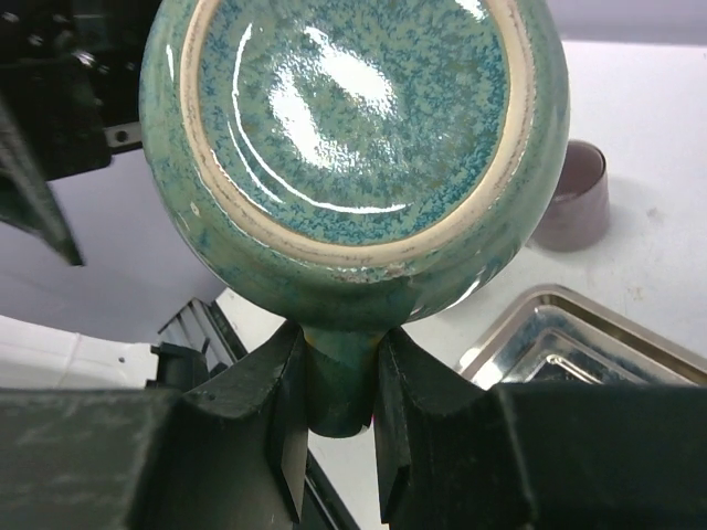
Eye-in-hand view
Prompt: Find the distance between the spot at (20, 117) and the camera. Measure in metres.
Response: Around 0.182m.

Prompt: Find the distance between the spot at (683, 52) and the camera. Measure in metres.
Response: Around 0.552m.

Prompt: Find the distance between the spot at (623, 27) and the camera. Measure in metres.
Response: Around 0.627m.

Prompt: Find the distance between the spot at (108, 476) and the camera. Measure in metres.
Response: Around 0.030m.

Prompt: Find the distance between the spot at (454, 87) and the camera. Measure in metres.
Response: Around 0.083m.

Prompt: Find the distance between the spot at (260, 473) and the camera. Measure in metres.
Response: Around 0.062m.

